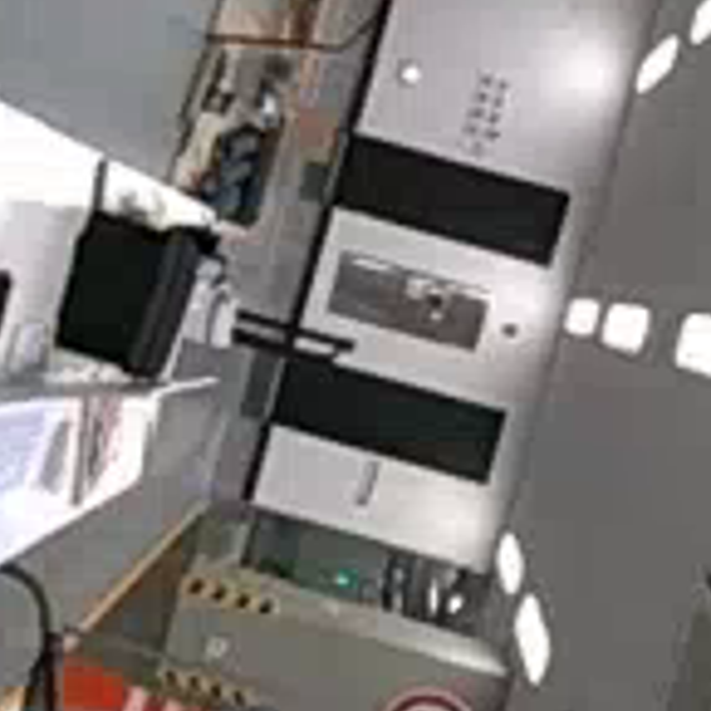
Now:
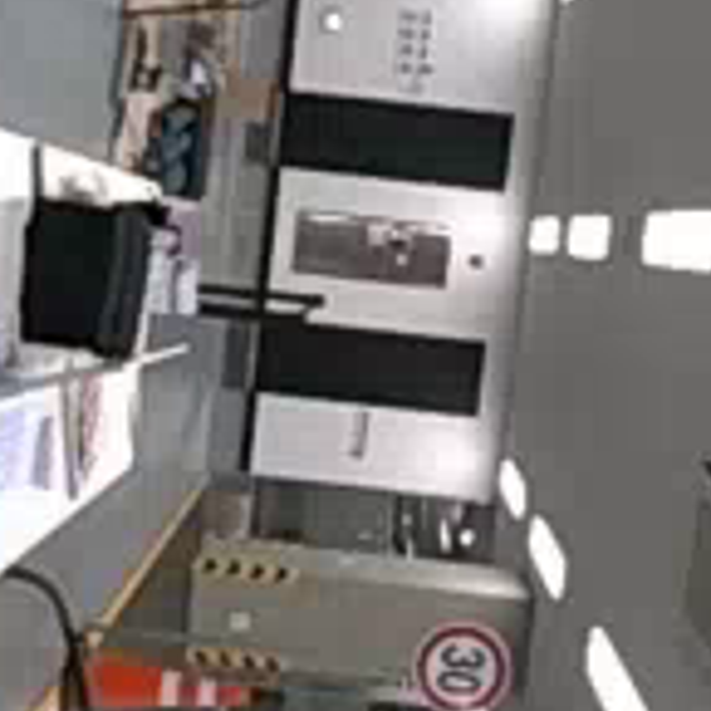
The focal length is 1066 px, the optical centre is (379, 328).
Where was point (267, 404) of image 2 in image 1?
[280, 438]
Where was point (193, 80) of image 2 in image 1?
[263, 111]
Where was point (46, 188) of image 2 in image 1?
[105, 202]
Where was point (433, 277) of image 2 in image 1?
[465, 338]
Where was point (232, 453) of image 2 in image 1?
[237, 480]
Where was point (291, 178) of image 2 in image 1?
[342, 220]
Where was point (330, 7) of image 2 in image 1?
[410, 61]
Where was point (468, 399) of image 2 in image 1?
[481, 466]
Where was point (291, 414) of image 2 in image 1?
[302, 451]
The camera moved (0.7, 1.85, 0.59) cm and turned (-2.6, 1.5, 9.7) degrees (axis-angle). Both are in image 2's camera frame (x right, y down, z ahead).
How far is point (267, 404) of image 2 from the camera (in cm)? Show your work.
Match in image 1: (280, 438)
Lens distortion: small
Without the rotation = (280, 438) rotated by (2.6, -1.5, -9.7) degrees = (268, 407)
Shift in y = 407 - 404 = 3 px, too small to triangulate
Estimated depth: about 905.9 cm
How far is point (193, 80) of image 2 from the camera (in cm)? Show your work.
Match in image 1: (263, 111)
Lens distortion: small
Without the rotation = (263, 111) rotated by (2.6, -1.5, -9.7) degrees = (194, 85)
Shift in y = 85 - 80 = 5 px, too small to triangulate
Estimated depth: about 547.7 cm
